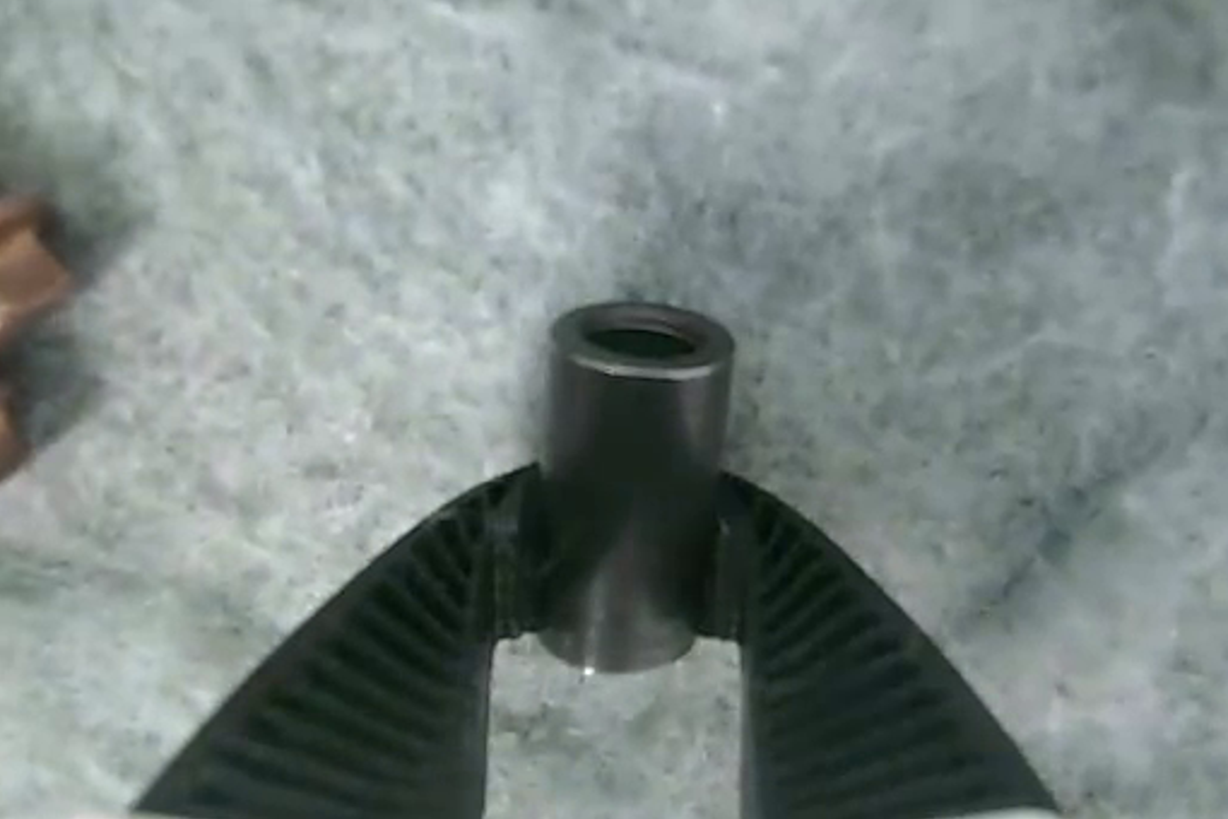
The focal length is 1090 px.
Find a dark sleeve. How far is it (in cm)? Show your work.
Pixel: (636, 413)
Opposite edges: (630, 671), (637, 302)
Size in the image = √((637 - 630)² + (671 - 302)²) = 369 px
Physical size ≈ 3.7 cm
Distance from the camera = focal length · physical size / size in the image = 1090 · 3.7 / 369 = 10.9 cm
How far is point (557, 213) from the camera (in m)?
0.113
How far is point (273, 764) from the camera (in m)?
0.083
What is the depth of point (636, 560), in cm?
10.6
